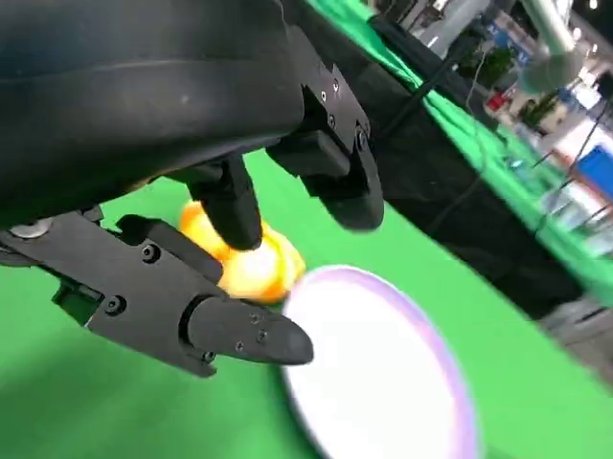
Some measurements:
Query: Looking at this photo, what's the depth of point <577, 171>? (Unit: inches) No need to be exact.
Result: 36
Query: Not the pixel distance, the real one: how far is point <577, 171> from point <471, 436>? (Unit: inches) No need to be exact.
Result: 33
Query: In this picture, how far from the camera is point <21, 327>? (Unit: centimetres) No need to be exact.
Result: 20
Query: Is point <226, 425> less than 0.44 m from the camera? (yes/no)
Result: Yes
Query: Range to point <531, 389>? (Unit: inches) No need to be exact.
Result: 18
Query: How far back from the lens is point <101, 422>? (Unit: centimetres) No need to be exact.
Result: 19
